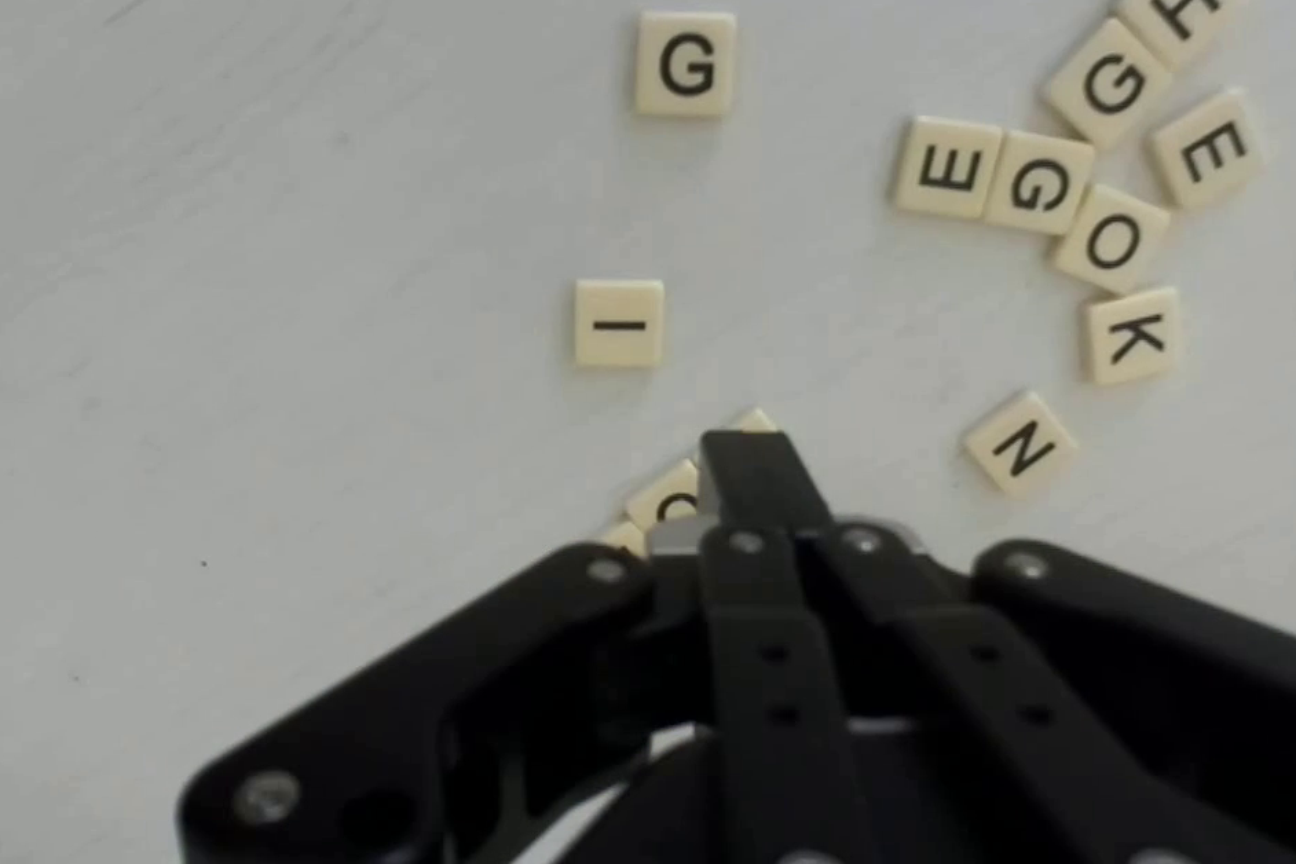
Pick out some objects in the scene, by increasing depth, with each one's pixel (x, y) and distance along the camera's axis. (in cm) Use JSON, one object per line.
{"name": "wooden block", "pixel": [685, 61], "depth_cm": 19.4}
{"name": "wooden block", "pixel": [1113, 81], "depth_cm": 19.7}
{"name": "wooden block", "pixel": [945, 168], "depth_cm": 20.2}
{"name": "wooden block", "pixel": [1204, 157], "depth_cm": 20.3}
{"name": "wooden block", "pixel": [1040, 182], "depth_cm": 20.3}
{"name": "wooden block", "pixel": [1115, 238], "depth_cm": 20.8}
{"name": "wooden block", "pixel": [618, 324], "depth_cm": 21.3}
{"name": "wooden block", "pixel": [1141, 335], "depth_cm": 21.5}
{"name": "wooden block", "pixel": [1021, 446], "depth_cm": 22.4}
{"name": "wooden block", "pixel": [674, 495], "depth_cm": 22.8}

